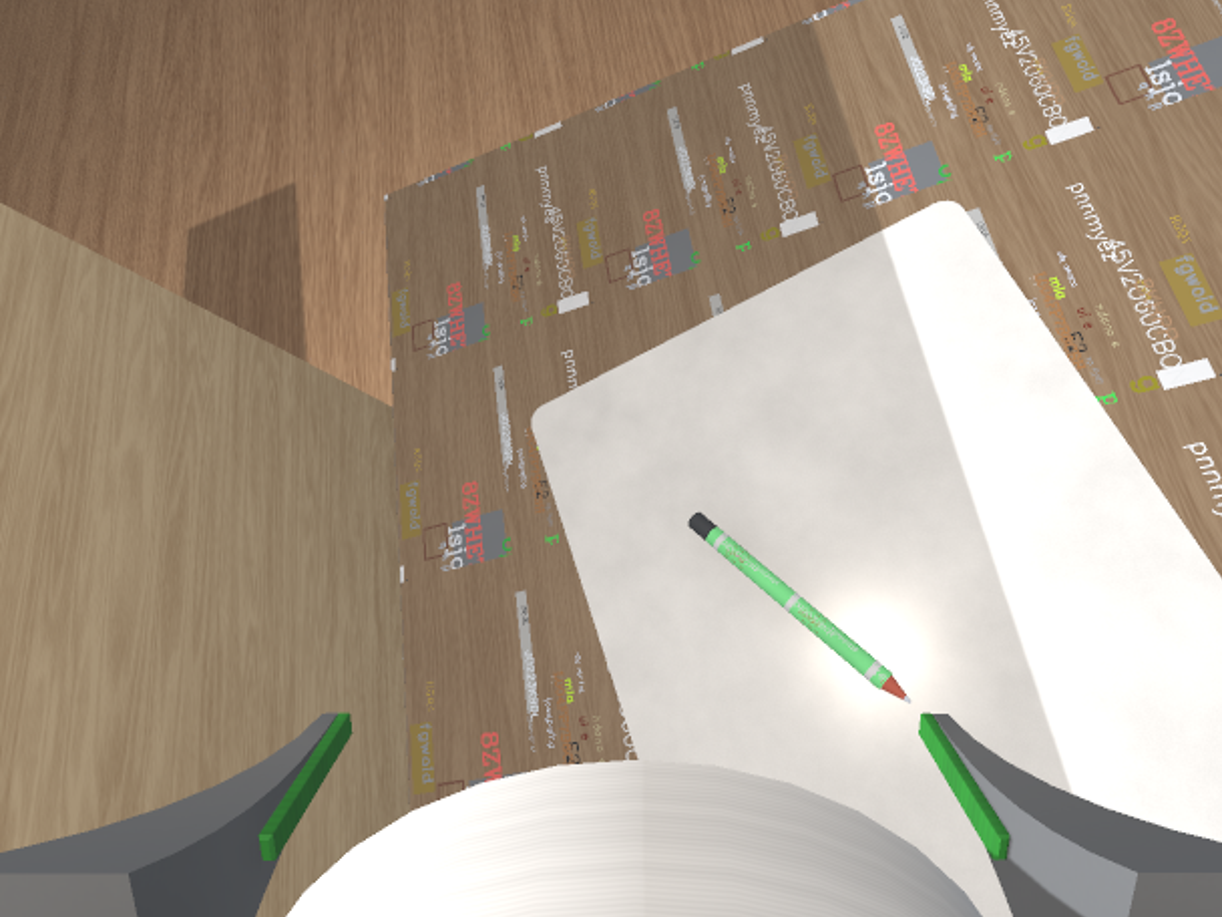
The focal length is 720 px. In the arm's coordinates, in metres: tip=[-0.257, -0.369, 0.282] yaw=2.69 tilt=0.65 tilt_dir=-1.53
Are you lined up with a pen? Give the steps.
Pen: at (798, 606)
Going straight down, the gripper lands at: (821, 691)
Error right in the image ≈ -0.008 m
Error up in the image ≈ 0.043 m
Image right, in the arm's axes = (cos(yaw), sin(yaw)) = (cos(2.69), sin(2.69)) = (-0.900, 0.436)
Image up, in the arm's axes = (-sin(yaw), cos(yaw)) = (-0.436, -0.900)
Move = error right × image right + error up × image up = -0.008 × (-0.900, 0.436) + 0.043 × (-0.436, -0.900) = (-0.012, -0.042) m
Goal = tip + move = (-0.257, -0.369) + (-0.012, -0.042) = (-0.269, -0.411) m
Distance to move = √((-0.012)² + (-0.042)²) = 0.044 m
Lined up (within 0.02 m)? 0.044 ≥ 0.02, so no
